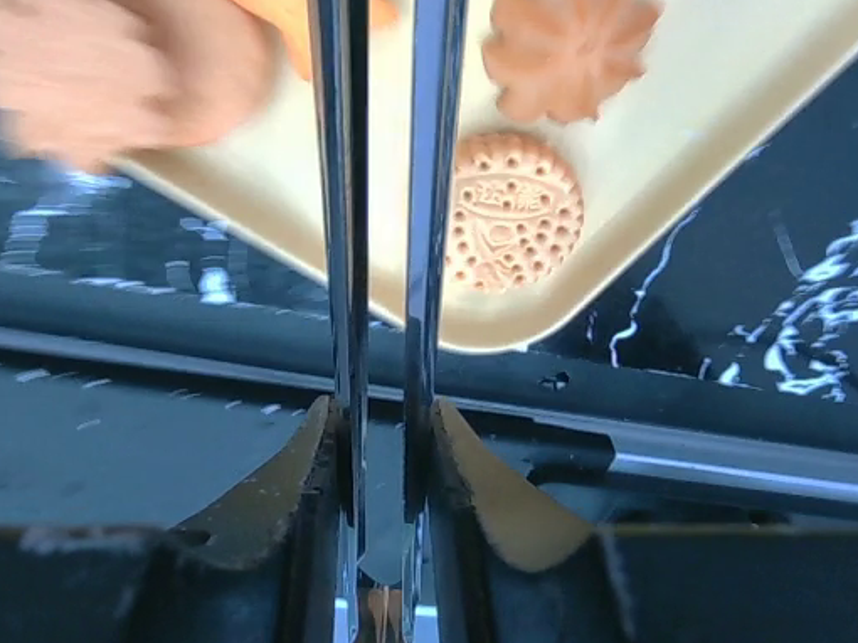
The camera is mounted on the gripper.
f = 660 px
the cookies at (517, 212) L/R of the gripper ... Right
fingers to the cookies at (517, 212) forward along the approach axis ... 6.6 centimeters
